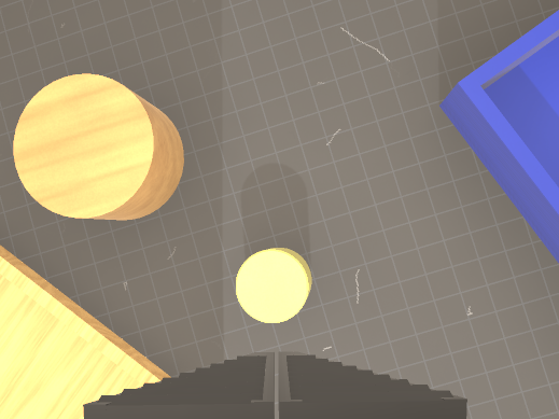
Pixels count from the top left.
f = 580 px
(1) distance from camera to the cylinder at x=274, y=284?
(A) 133 millimetres (B) 230 millimetres
Solution: (B) 230 millimetres
(2) the depth at point x=381, y=135?
(A) 534 millimetres (B) 178 millimetres (C) 370 millimetres (D) 257 millimetres
Solution: (D) 257 millimetres
(3) From this vantage point, how far off is point x=539, y=215?
(A) 43 millimetres (B) 230 millimetres (C) 132 millimetres (D) 76 millimetres
Solution: (B) 230 millimetres
(4) what is distance of point x=271, y=134 to the camera
(A) 57 millimetres (B) 262 millimetres (C) 564 millimetres (D) 122 millimetres
Solution: (B) 262 millimetres
(5) How far into the scene is point x=399, y=101, counting from the camera?
(A) 478 millimetres (B) 257 millimetres
Solution: (B) 257 millimetres
(6) Need depth of point x=95, y=379 from the camera.
(A) 377 millimetres (B) 263 millimetres (C) 184 millimetres
Solution: (B) 263 millimetres
(7) Estimate how far from the lens point x=351, y=177 is.
(A) 258 millimetres (B) 1339 millimetres (C) 446 millimetres (D) 773 millimetres
Solution: (A) 258 millimetres
(8) If I drew a straight line from the cylinder at x=274, y=284 to point x=399, y=101, how long would it be?
(A) 99 millimetres (B) 50 millimetres
Solution: (A) 99 millimetres
